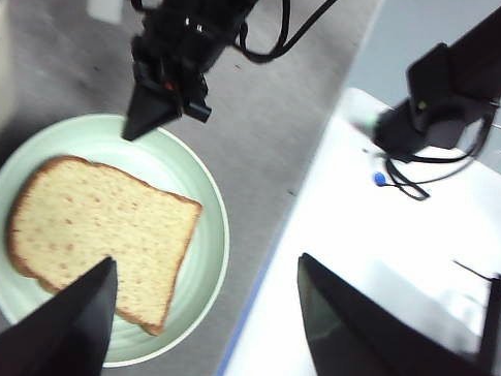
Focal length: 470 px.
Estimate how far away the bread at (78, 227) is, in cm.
40.6
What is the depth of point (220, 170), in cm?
50.8
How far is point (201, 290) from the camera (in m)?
0.420
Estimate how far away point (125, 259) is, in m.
0.412
